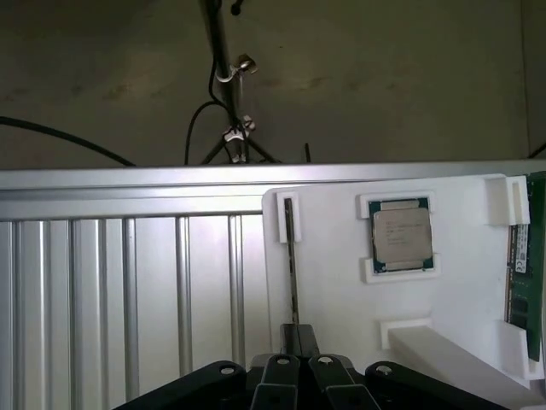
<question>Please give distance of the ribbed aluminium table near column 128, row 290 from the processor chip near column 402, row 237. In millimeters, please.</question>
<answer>203 millimeters</answer>
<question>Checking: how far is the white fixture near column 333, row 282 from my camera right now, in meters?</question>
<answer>0.248 meters</answer>
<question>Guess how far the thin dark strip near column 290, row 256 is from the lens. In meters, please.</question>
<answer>0.238 meters</answer>
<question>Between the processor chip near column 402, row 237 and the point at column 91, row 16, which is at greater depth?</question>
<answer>The point at column 91, row 16</answer>
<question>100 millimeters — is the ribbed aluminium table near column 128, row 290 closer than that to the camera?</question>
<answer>No</answer>
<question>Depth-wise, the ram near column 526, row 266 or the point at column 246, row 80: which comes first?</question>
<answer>The ram near column 526, row 266</answer>
